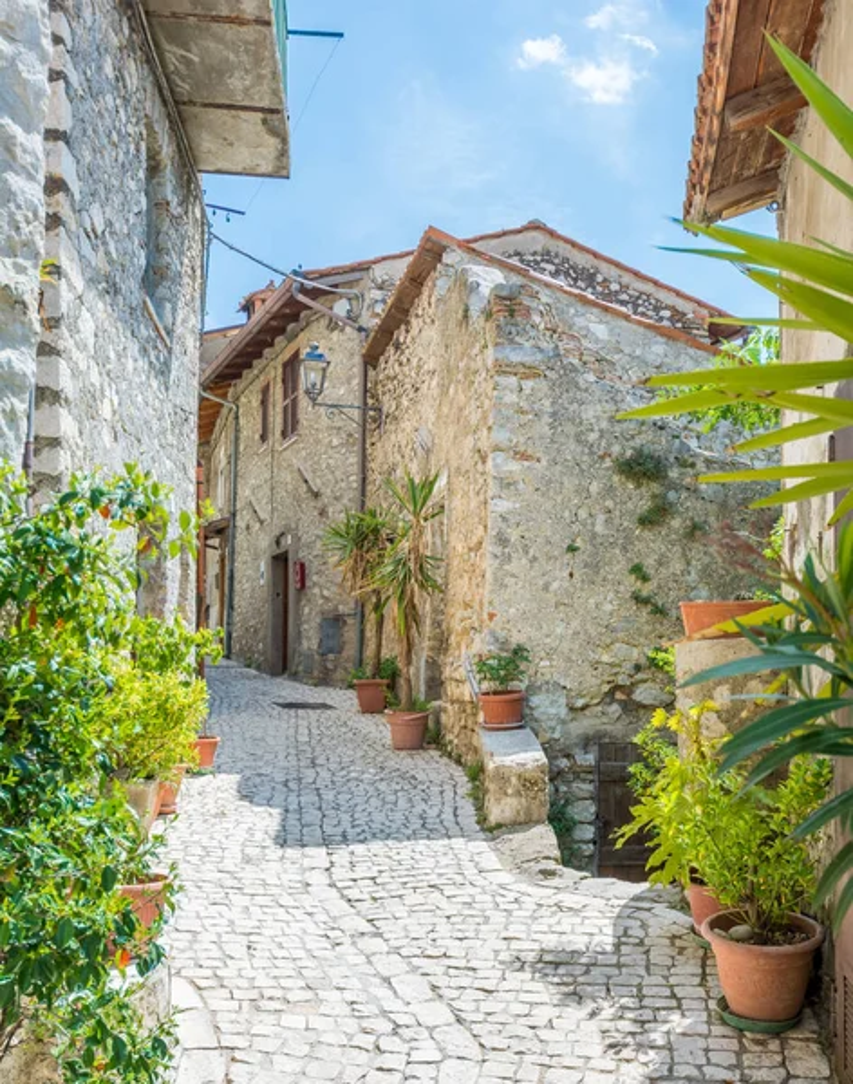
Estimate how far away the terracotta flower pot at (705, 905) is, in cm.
372.5
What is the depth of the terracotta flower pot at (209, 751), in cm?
703.5
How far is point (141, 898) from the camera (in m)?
3.006
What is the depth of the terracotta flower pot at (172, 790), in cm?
554.7
